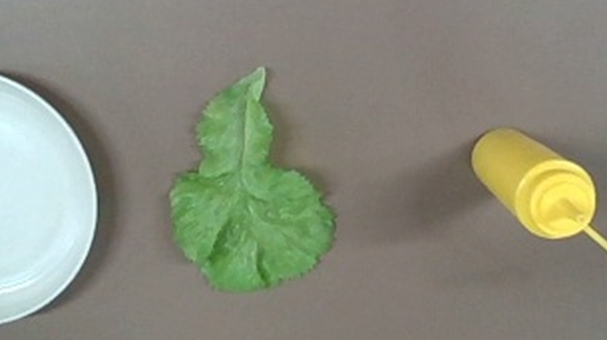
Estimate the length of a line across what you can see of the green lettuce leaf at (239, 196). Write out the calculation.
Physical size ≈ 13.9 cm
Edge pixels: (202, 117), (280, 281)
Apparent size = √((280 - 202)² + (281 - 117)²) = 182 px
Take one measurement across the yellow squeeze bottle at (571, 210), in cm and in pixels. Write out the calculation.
Physical size ≈ 3.9 cm
Edge pixels: (556, 237), (590, 178)
Apparent size = √((590 - 556)² + (237 - 178)²) = 68 px
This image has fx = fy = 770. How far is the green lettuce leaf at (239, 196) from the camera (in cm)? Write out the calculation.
Depth = focal length · physical size / apparent size = 770 · 13.9 / 182 = 58.8 cm
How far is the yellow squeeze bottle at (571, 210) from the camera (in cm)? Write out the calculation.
Depth = focal length · physical size / apparent size = 770 · 3.9 / 68 = 44.2 cm
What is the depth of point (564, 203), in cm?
43.7
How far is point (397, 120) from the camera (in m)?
0.58
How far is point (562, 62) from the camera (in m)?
0.57
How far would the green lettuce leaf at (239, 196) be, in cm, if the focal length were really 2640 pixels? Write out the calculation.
Depth = focal length · physical size / apparent size = 2640 · 13.9 / 182 = 201.6 cm
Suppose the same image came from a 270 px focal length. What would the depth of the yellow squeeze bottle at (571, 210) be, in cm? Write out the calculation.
Depth = focal length · physical size / apparent size = 270 · 3.9 / 68 = 15.5 cm
